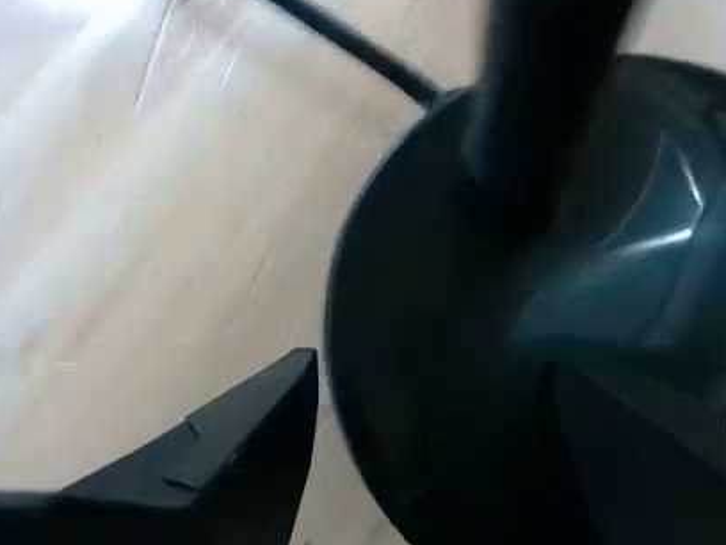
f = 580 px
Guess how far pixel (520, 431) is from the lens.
0.118 metres
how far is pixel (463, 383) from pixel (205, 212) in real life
0.092 metres
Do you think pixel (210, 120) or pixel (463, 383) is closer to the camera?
pixel (463, 383)
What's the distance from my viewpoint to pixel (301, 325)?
0.156 metres
